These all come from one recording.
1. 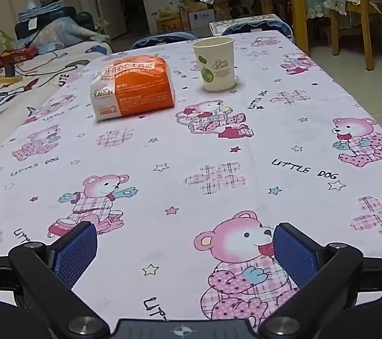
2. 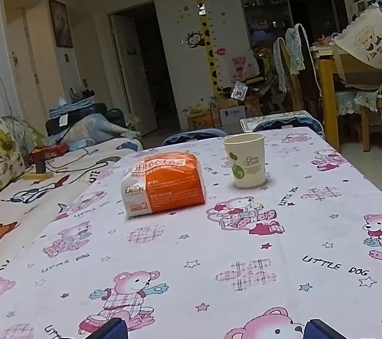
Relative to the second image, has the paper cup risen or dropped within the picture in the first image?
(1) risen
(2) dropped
(1)
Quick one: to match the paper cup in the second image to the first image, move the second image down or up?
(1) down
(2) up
(2)
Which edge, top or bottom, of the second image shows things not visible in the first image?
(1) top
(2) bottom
(1)
